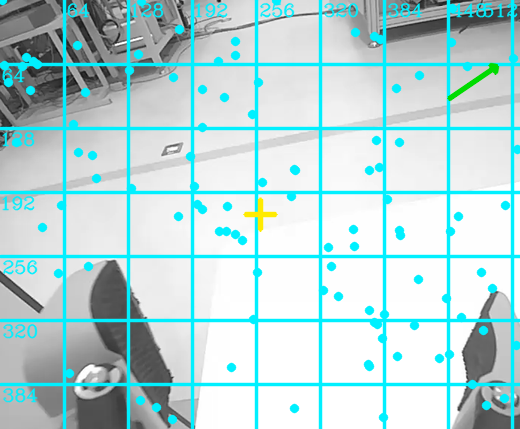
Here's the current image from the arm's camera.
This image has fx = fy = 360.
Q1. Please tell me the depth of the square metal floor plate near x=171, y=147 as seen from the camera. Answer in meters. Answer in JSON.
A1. {"result_m": 2.32}

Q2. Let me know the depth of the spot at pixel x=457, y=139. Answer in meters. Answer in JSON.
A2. {"result_m": 1.69}

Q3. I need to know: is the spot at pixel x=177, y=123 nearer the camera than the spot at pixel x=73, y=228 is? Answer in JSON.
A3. {"result": false}

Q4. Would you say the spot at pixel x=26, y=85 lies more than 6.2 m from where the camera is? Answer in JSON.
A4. {"result": false}

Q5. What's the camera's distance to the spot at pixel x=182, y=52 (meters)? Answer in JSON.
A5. {"result_m": 3.79}

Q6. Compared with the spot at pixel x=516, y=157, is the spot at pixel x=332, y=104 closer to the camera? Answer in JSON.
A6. {"result": false}

